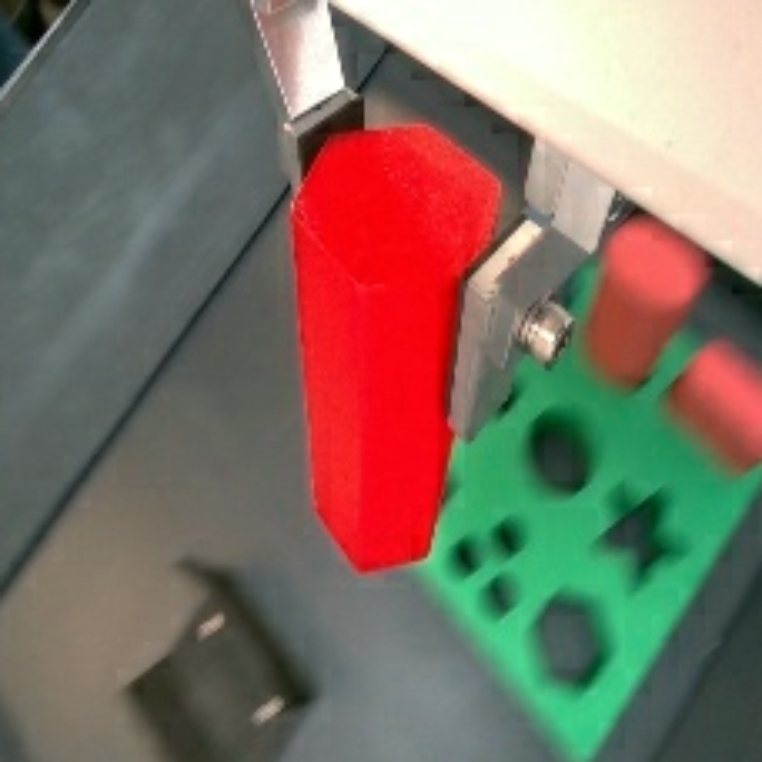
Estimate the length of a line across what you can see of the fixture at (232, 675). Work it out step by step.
Actual size ≈ 11.4 cm
Opposite edges: (154, 731), (277, 644)
Size in the image = sqrt((277 - 154)^2 + (731 - 644)^2) = 151 px
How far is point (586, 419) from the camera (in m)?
0.388
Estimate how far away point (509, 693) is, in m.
0.403
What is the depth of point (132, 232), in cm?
49.9
